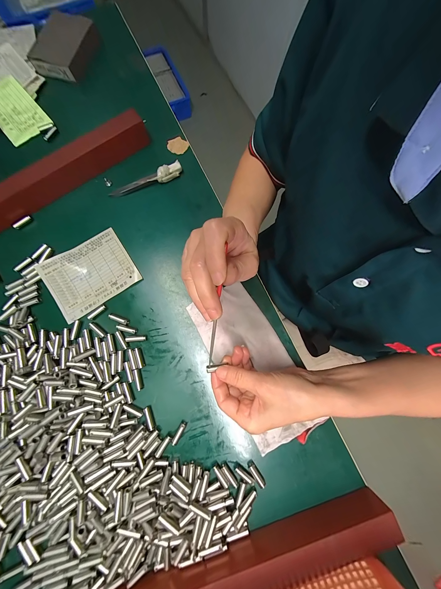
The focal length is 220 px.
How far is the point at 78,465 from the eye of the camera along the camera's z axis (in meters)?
0.231

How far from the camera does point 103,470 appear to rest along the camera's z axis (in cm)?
23.2

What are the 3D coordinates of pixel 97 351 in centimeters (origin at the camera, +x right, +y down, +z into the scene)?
(-15.2, 7.1, 26.8)

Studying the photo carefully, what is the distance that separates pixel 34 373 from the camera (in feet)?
0.824

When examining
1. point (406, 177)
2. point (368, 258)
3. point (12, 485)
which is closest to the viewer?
point (406, 177)

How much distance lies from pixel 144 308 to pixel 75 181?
0.679 ft

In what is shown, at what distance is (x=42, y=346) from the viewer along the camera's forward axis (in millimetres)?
266

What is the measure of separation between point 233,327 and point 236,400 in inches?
3.31

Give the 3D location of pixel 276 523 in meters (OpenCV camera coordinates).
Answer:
(0.062, 0.251, 0.237)

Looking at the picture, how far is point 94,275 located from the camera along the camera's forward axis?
0.291m

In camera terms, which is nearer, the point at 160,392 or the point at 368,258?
the point at 368,258

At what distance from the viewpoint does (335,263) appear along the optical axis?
183 mm

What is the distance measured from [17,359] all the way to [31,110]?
0.366 meters

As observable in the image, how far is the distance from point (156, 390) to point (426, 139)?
30.9cm

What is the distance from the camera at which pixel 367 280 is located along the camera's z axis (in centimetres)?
17.4

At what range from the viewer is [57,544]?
0.227 meters

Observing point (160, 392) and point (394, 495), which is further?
point (394, 495)

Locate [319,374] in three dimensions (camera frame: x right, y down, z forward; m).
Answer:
(0.104, 0.084, 0.227)

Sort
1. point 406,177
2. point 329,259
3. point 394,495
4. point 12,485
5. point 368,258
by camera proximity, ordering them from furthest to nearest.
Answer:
point 394,495 > point 12,485 > point 329,259 > point 368,258 > point 406,177

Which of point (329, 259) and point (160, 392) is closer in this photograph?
point (329, 259)

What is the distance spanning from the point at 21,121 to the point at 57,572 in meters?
0.577

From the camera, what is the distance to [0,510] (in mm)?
235

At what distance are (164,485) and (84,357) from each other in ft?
0.552
